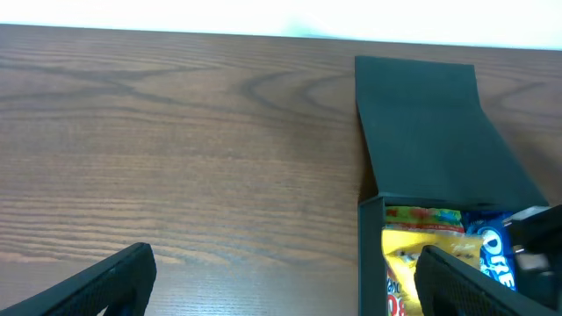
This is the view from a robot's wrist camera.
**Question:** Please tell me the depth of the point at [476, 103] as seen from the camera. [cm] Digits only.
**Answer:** 45.1

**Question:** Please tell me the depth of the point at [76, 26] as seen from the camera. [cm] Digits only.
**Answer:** 45.8

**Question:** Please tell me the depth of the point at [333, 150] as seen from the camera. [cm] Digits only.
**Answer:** 41.8

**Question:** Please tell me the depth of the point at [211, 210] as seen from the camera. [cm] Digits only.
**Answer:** 38.6

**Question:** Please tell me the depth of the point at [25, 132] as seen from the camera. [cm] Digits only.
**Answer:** 40.4

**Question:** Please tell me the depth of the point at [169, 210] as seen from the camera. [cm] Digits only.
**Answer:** 38.3

